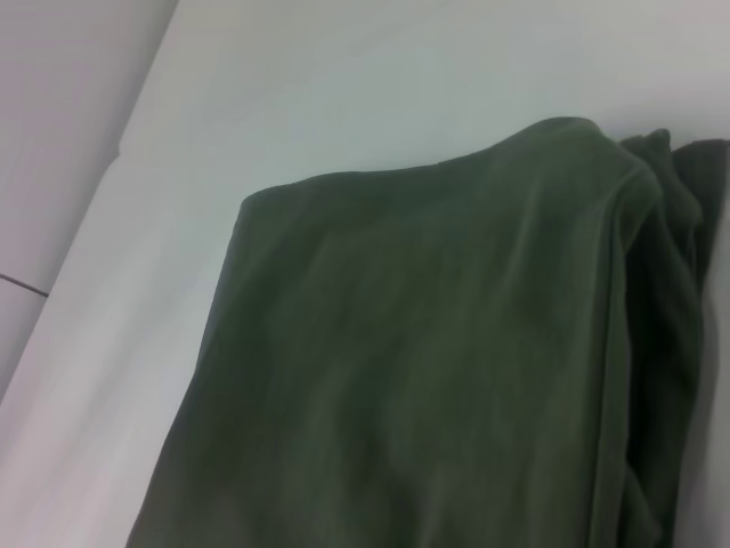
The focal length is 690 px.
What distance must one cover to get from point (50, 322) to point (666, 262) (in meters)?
0.615

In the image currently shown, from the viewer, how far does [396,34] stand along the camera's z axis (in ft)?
1.390

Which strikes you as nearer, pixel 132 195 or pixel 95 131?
pixel 132 195

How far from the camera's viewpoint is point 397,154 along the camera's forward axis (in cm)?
36.8

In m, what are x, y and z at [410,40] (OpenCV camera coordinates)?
(0.023, -0.139, 0.409)

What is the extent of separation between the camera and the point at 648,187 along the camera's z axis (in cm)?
21.3

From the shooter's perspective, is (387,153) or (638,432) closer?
(638,432)

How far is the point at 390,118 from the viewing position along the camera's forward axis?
0.388 metres

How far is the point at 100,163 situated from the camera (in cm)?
77.1

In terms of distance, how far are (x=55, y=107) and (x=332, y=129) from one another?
1.463 ft

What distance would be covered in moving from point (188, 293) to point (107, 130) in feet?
1.247

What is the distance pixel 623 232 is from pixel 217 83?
48.5cm

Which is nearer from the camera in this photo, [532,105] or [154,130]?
[532,105]

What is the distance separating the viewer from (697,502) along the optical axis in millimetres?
194

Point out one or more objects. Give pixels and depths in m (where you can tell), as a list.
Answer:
- white table [342,67]: 0.455 m
- shirt [434,365]

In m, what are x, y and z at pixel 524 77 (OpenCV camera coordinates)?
(0.071, -0.092, 0.321)

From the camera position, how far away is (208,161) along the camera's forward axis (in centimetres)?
55.9

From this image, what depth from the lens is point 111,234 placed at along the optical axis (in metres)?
0.655
